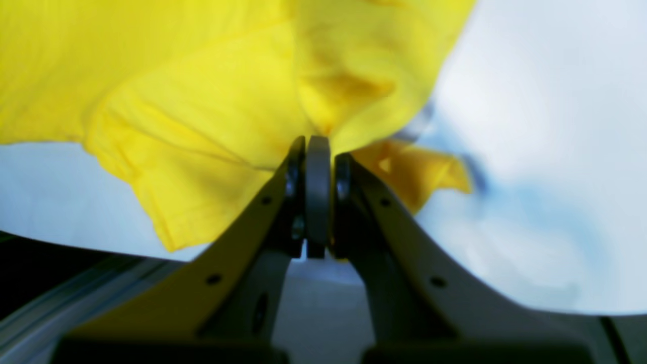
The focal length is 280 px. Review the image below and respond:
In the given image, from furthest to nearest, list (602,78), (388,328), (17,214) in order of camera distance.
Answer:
(17,214) > (602,78) > (388,328)

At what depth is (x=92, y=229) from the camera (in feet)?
0.706

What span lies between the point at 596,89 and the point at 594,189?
42 millimetres

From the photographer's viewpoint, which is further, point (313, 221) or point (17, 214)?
point (17, 214)

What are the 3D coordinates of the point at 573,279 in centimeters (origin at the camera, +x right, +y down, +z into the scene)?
(12.0, 4.7, 13.1)

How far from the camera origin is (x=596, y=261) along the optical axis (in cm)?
12.6

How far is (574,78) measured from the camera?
0.348ft

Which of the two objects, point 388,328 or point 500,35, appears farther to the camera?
point 500,35

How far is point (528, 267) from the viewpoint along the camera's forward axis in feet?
0.442

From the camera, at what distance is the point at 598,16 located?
0.098 m

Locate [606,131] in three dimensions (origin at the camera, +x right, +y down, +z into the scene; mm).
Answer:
(113, -20, 109)

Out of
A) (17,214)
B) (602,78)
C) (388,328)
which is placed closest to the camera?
(388,328)

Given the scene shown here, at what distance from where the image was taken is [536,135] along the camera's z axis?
4.57 inches

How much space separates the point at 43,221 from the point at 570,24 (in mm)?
363

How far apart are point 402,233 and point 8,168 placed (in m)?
0.314

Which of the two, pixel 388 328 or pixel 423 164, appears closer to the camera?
pixel 388 328

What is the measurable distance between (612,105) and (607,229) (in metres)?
0.055

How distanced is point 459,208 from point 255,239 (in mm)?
105

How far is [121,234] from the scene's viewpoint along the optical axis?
0.683 ft

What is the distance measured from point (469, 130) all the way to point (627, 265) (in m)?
0.095

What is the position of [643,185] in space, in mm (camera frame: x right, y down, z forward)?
(132, 1, 112)

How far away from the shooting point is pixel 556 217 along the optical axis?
0.408ft

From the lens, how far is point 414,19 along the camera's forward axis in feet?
0.373
